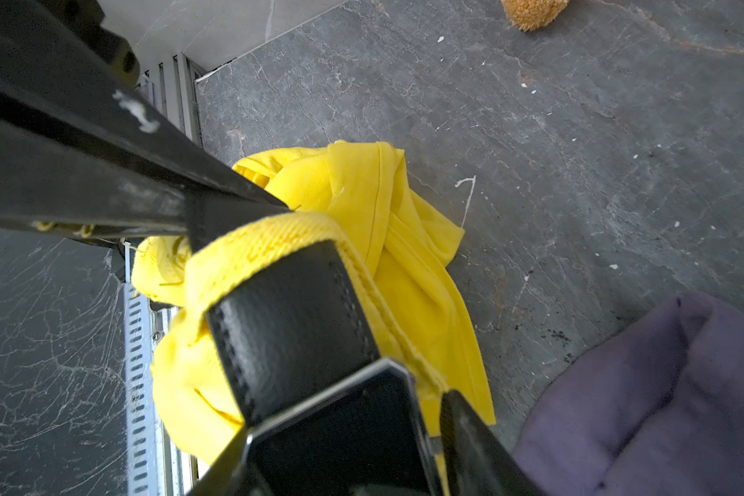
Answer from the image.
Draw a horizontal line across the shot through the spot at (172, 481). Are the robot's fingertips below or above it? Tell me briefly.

The robot's fingertips appear above the spot at (172, 481) in the shot.

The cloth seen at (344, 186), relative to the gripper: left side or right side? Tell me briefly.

Left, judging by the image.

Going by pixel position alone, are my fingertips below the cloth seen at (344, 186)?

Yes.

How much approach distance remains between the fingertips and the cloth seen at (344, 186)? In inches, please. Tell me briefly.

About 7.9 inches along the axis.

